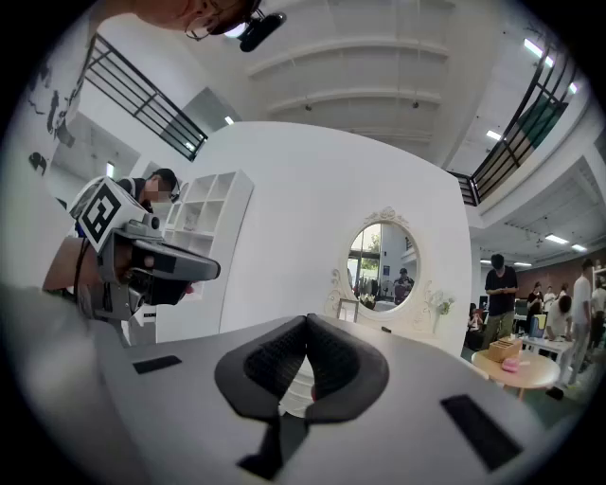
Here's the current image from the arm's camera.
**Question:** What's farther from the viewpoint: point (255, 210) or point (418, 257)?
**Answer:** point (255, 210)

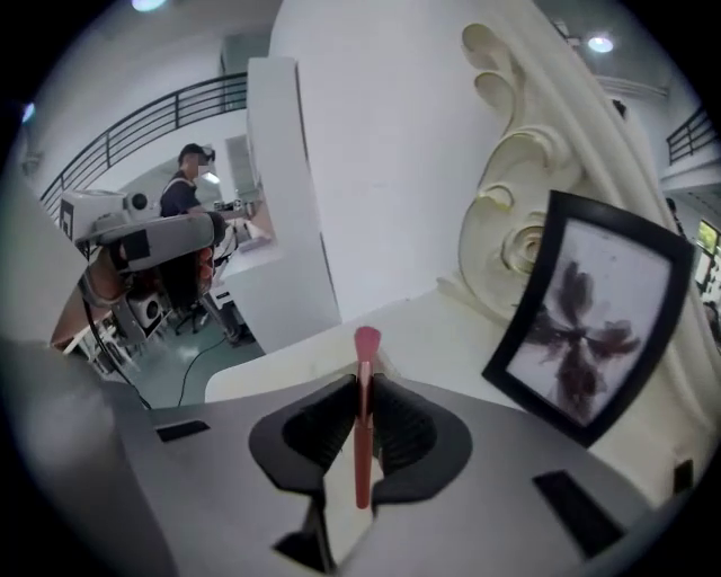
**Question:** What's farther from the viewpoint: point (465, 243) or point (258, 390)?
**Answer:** point (258, 390)

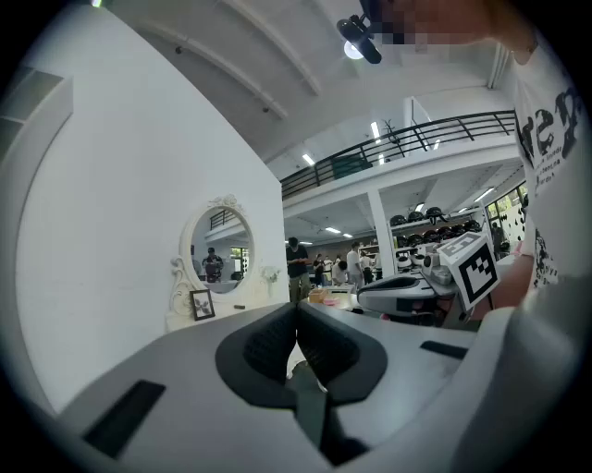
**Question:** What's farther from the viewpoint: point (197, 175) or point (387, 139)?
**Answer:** point (387, 139)

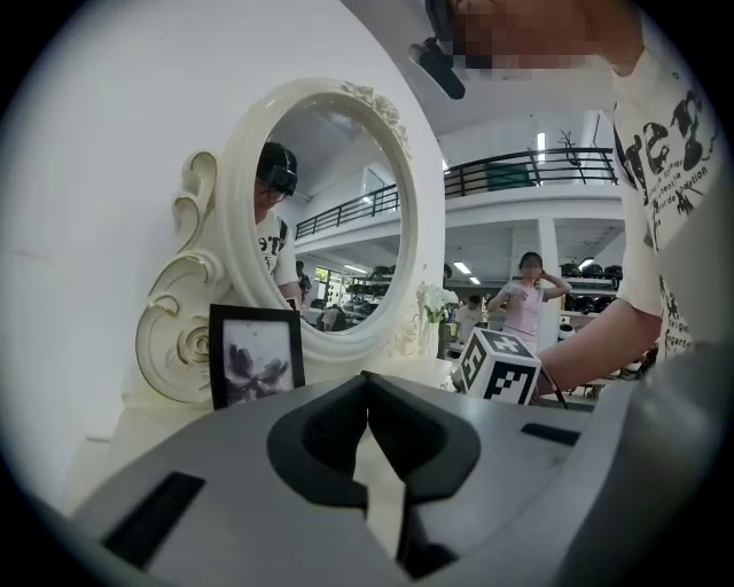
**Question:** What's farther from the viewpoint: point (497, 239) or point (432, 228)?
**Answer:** point (497, 239)

